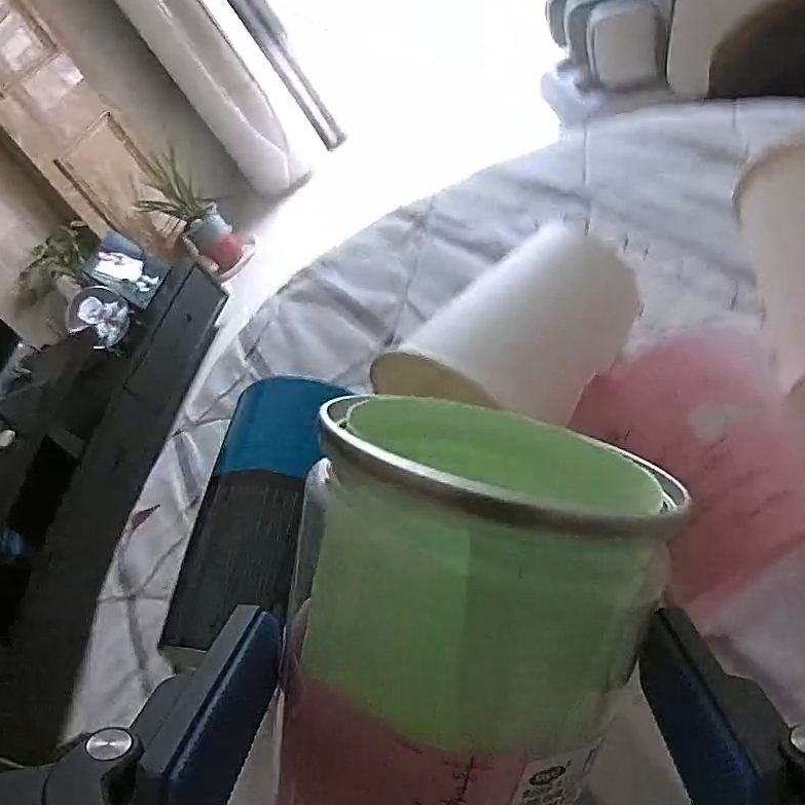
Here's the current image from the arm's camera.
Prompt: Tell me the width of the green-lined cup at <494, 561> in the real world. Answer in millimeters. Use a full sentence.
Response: To fit around the green-lined cup at <494, 561>, the fingers should spread 53 millimeters.

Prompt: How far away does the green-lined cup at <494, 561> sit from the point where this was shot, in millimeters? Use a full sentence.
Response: The picture puts the green-lined cup at <494, 561> at a depth of 87 millimeters.

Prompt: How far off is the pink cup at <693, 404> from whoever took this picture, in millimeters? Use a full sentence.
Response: The pink cup at <693, 404> has a depth from the camera of 158 millimeters.

